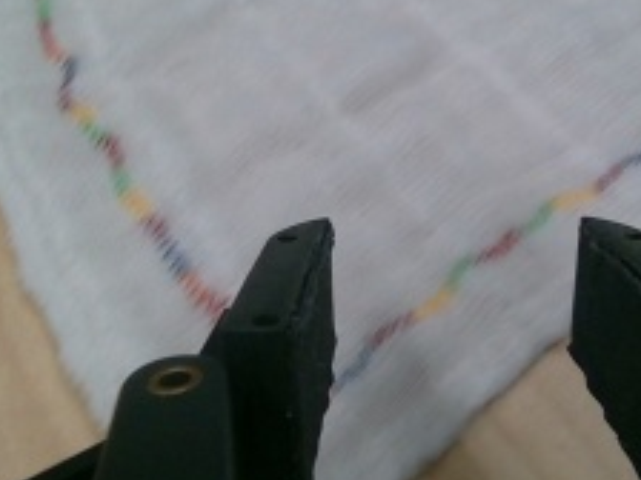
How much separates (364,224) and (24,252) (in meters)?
0.088

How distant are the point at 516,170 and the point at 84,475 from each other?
144 millimetres

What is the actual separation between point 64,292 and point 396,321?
0.274 ft

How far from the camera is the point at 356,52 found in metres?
0.197

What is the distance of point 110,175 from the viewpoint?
7.12 inches

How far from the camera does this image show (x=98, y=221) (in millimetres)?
175

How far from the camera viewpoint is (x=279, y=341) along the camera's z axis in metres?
0.072

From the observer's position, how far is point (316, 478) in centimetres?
14.1

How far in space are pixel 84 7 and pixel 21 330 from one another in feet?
0.364

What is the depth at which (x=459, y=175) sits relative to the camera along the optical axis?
17.7 cm

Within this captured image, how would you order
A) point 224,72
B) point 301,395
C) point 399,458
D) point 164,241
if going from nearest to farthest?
point 301,395 → point 399,458 → point 164,241 → point 224,72

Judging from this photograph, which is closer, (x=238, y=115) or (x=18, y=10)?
(x=238, y=115)

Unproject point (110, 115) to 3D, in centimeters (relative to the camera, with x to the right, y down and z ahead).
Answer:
(-6.0, -3.6, 19.0)

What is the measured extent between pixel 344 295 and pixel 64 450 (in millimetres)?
72

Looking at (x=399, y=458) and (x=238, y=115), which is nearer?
(x=399, y=458)

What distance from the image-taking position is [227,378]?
72mm

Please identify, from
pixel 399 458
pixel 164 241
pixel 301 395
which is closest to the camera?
pixel 301 395

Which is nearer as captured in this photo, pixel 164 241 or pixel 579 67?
pixel 164 241

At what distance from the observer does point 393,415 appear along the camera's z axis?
146 millimetres

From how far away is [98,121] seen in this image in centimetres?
18.9

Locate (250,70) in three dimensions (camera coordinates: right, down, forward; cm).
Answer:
(-2.1, -5.2, 19.4)

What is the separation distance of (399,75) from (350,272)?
0.231 feet

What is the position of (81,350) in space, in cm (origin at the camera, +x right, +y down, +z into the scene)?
(-5.6, 2.6, 15.8)
